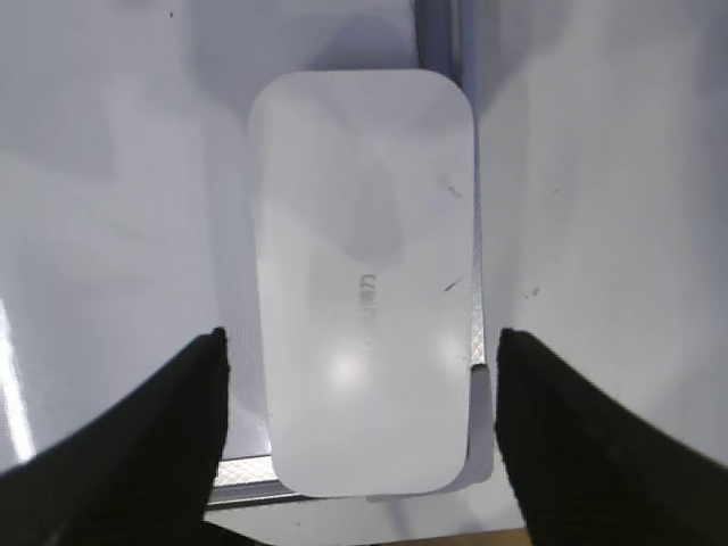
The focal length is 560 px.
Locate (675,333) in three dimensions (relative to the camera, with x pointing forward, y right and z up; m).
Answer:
(0.215, 0.118, -0.031)

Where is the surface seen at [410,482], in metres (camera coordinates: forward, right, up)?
(0.178, 0.014, -0.073)

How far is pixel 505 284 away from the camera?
0.204 m

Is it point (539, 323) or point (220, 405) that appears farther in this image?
point (539, 323)

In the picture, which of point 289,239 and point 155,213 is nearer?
point 289,239

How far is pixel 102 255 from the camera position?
183 millimetres

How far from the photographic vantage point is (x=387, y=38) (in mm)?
171

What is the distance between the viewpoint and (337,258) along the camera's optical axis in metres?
0.153

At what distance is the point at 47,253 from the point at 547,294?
0.565 feet

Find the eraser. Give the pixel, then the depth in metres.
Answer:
(358,262), 0.153 metres

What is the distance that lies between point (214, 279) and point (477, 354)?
3.67 inches

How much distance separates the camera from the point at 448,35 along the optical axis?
171mm

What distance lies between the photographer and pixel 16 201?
6.94 inches

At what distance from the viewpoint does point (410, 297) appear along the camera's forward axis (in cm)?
15.6

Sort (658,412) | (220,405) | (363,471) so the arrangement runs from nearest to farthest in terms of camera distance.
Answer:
(220,405) → (363,471) → (658,412)

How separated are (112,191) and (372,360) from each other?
98 mm

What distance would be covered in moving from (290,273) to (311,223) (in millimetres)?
15

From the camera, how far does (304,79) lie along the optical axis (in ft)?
0.488
